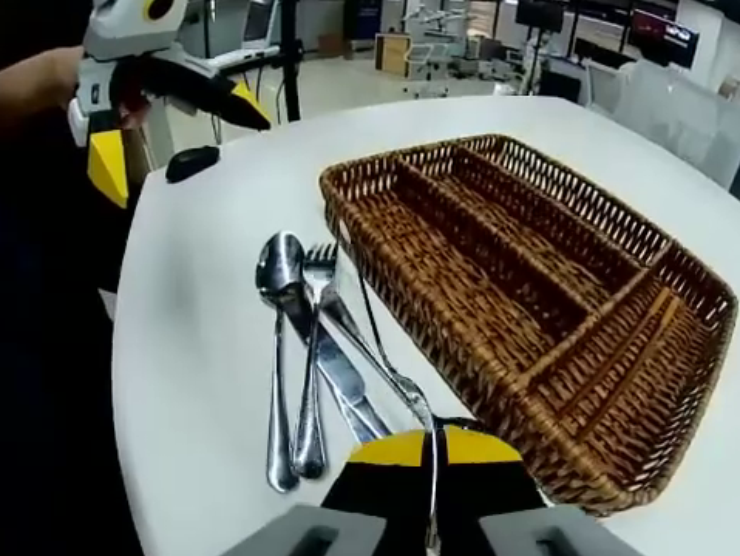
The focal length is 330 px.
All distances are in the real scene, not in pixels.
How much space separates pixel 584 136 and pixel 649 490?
69.3 centimetres

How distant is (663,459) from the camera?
10.2 centimetres

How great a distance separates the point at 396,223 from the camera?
316 millimetres

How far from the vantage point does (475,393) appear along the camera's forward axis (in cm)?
17.4

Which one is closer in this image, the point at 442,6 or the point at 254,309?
the point at 254,309

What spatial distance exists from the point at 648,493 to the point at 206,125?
4077 mm

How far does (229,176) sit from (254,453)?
39.0 cm

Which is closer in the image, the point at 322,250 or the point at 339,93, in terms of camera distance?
the point at 322,250

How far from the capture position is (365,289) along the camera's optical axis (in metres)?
0.27

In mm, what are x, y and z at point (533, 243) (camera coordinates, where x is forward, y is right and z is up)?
(282, 155, 34)

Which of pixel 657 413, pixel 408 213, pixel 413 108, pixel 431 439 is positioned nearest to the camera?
pixel 431 439

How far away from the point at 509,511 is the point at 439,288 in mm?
200

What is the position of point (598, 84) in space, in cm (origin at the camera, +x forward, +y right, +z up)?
(141.0, 136.4, 126.1)

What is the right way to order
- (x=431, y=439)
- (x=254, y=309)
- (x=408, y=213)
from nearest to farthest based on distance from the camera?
(x=431, y=439), (x=254, y=309), (x=408, y=213)

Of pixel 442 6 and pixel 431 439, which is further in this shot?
pixel 442 6

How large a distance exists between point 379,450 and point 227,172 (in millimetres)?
473

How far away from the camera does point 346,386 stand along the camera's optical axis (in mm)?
203

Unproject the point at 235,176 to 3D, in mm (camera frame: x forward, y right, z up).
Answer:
(434, -201, 145)

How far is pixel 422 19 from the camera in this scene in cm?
353.6

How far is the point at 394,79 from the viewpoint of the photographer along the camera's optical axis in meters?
4.03

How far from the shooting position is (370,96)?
3340 mm

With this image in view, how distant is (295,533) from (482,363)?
12.8cm

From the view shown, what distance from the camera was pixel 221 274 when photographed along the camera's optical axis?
0.29 meters
